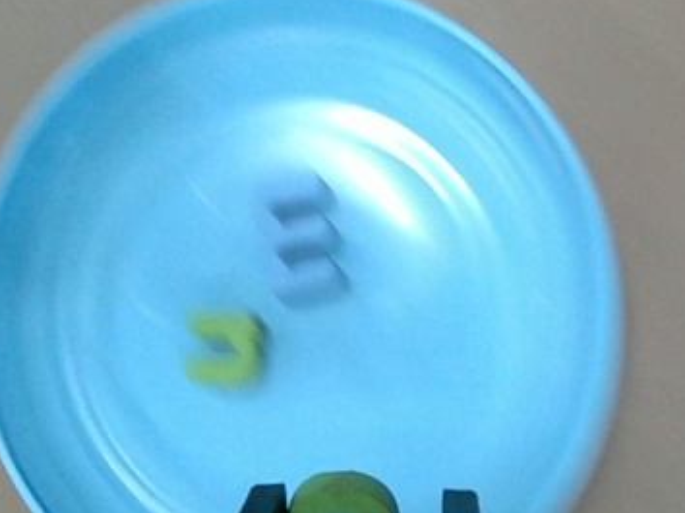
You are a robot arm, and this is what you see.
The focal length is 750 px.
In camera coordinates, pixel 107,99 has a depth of 25 cm.
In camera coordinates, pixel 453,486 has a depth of 22 cm.
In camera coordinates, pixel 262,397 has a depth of 24 cm.
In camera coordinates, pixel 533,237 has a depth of 22 cm.
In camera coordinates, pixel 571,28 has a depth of 23 cm.
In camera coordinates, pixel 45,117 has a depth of 25 cm.
